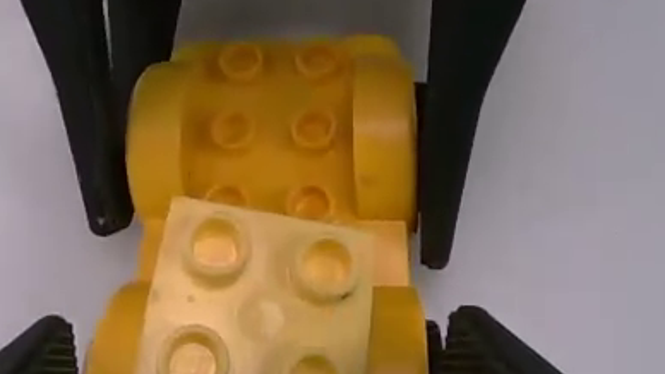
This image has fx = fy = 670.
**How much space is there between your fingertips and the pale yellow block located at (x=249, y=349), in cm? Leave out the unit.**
0.5

